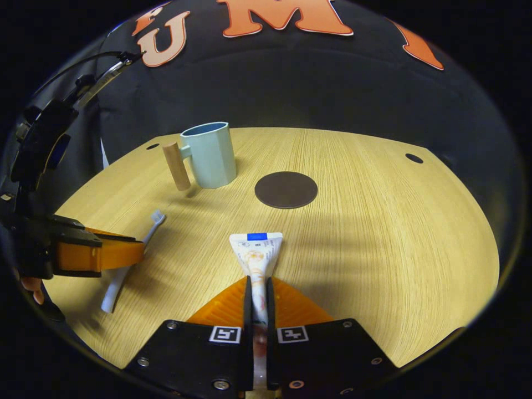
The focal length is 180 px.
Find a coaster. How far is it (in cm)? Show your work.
Pixel: (286, 189)
Opposite edges: (254, 190), (318, 190)
Size in the image = 318 - 254 = 64 px
Physical size: about 9.3 cm
Depth = focal length * physical size / size in the image = 180 * 9.3 / 64 = 26.2 cm
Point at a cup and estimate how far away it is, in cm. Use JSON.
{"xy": [209, 155], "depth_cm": 23.4}
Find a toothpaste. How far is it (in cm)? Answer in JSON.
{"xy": [256, 252], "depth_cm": 15.1}
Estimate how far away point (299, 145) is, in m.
0.378
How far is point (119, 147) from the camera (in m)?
0.633
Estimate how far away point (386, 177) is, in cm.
25.8
